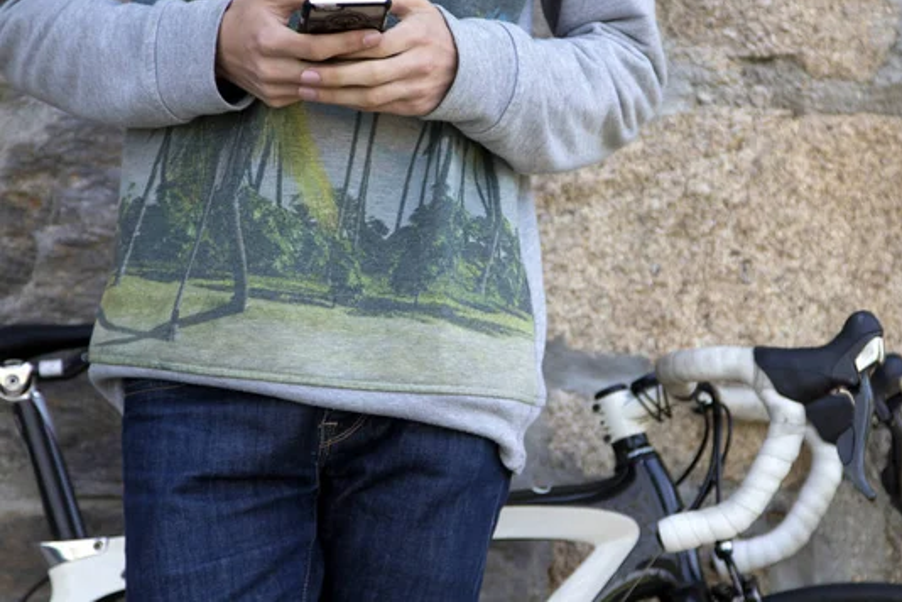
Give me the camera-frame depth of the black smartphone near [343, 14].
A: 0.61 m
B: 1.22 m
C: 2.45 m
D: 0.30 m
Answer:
B: 1.22 m
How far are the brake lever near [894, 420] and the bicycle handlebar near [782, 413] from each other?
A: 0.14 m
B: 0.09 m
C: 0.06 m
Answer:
A: 0.14 m
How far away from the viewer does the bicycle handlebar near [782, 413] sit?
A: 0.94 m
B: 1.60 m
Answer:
B: 1.60 m
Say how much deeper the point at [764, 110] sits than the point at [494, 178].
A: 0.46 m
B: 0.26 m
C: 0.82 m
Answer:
A: 0.46 m
